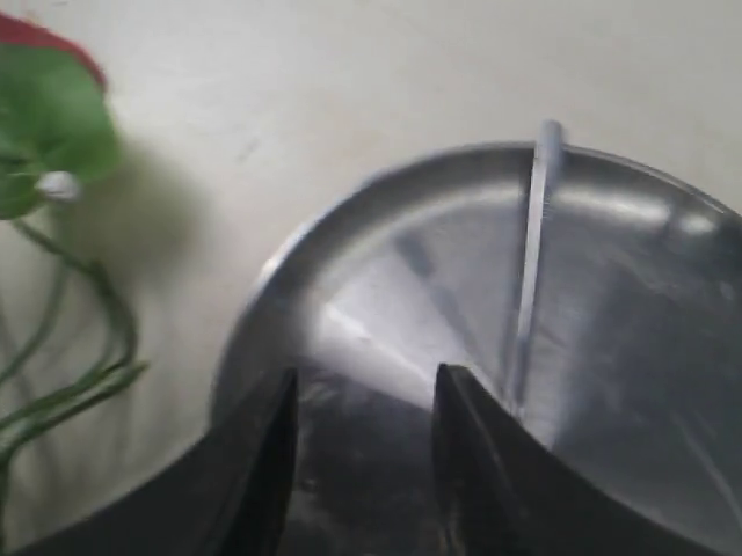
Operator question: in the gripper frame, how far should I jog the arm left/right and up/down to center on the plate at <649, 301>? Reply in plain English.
Go 0.116 m to the right and 0.029 m down.
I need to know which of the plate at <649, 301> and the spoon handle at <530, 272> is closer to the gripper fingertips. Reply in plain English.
The spoon handle is nearest.
